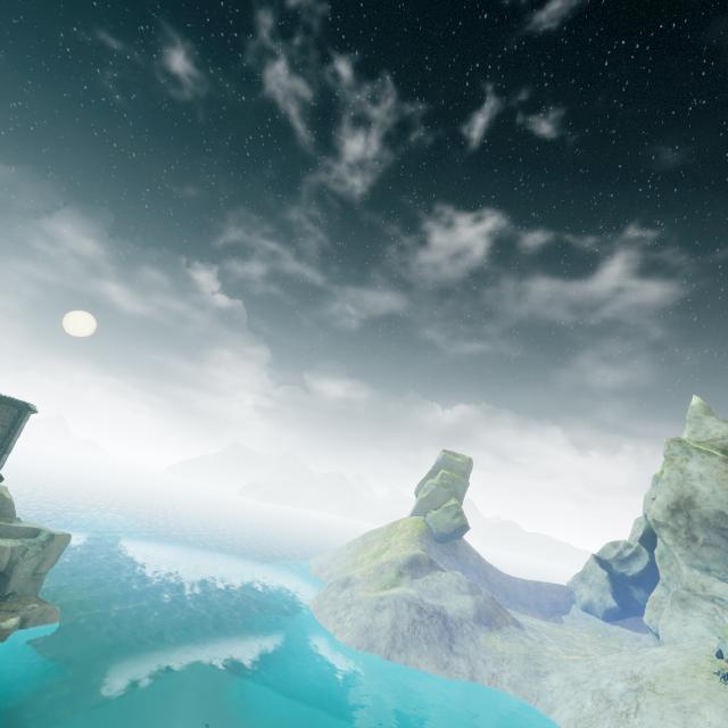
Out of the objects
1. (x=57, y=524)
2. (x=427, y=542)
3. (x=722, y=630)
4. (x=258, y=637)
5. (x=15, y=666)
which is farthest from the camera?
(x=57, y=524)

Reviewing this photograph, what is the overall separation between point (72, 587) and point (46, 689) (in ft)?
141

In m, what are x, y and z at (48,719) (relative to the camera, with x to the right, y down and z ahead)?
(-22.90, 25.79, 26.41)

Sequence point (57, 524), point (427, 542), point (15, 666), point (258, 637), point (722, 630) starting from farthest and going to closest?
point (57, 524) > point (427, 542) > point (258, 637) > point (722, 630) > point (15, 666)

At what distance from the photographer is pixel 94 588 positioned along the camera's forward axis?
55938 millimetres

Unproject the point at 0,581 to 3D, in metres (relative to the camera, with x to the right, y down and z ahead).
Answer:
(-27.08, 16.23, 27.12)

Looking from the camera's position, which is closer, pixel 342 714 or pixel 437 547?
pixel 342 714

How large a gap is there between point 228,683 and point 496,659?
82.1ft

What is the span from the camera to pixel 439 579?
4459 cm

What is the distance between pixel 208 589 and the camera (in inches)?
2421

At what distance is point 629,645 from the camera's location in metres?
45.0

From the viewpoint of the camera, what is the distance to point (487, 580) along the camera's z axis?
2267 inches

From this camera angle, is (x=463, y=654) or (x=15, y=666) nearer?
(x=15, y=666)

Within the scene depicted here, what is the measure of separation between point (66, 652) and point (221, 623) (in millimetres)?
16301

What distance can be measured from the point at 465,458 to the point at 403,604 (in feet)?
126

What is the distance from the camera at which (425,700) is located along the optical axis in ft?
96.6

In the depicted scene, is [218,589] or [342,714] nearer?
[342,714]

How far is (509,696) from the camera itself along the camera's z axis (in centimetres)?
3139

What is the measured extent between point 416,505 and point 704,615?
4125 cm

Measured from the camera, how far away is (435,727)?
27172 millimetres

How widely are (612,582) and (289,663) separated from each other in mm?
45816

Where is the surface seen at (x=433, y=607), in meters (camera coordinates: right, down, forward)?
(7.47, 26.06, 38.88)

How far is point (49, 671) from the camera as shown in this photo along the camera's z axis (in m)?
28.0
